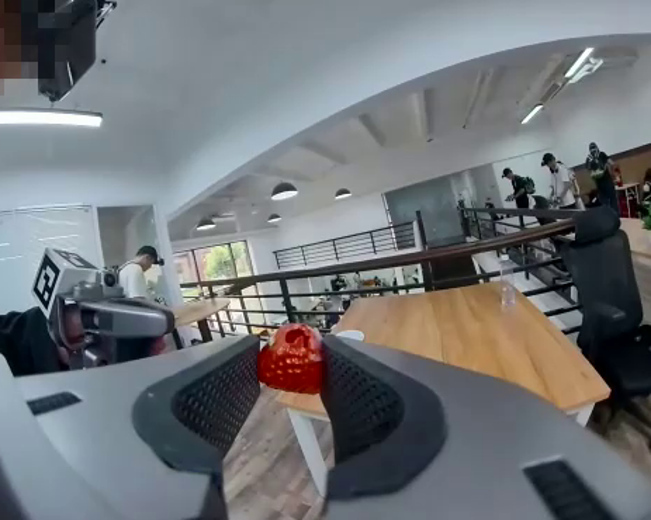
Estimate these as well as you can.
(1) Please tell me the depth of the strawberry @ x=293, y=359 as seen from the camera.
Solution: About 10 cm
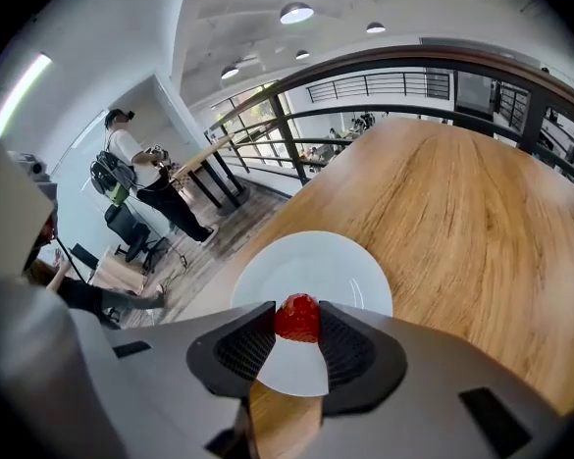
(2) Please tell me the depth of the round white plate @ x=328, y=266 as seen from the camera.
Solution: About 17 cm
